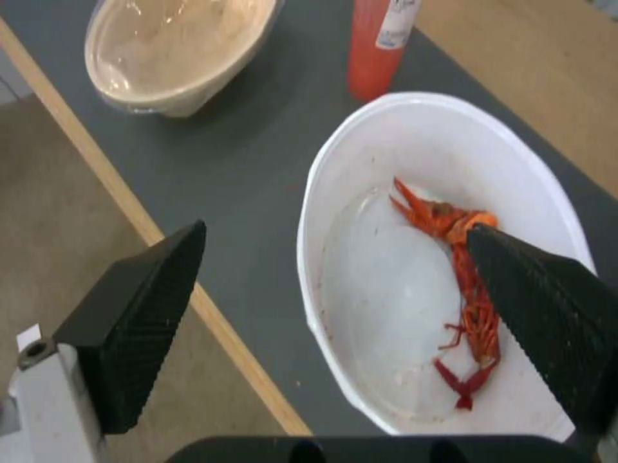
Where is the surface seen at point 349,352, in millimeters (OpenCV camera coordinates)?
(38, 89, 297)

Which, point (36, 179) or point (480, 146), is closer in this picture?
point (480, 146)

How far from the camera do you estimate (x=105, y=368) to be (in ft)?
0.22

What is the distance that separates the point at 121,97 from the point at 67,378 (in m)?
0.28

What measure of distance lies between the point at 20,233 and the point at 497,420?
141.3 centimetres

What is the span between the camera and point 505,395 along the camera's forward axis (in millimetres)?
259

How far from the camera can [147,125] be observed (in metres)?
0.36

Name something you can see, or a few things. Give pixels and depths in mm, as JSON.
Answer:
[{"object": "beige bowl", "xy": [174, 51], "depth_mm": 362}, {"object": "white bowl", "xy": [450, 128], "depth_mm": 299}]

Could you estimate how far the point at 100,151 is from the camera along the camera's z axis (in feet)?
1.12

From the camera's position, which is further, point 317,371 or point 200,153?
point 200,153

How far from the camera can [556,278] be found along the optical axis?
0.08 meters

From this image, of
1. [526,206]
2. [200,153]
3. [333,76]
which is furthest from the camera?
[333,76]

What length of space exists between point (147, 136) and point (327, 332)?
25.8 centimetres

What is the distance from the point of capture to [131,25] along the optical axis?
13.08 inches

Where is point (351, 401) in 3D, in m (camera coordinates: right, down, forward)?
(0.028, 0.086, 0.204)

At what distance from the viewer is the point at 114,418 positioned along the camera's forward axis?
0.237 feet

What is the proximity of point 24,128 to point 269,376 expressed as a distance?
1460 mm

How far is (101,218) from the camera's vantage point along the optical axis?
111.5 centimetres
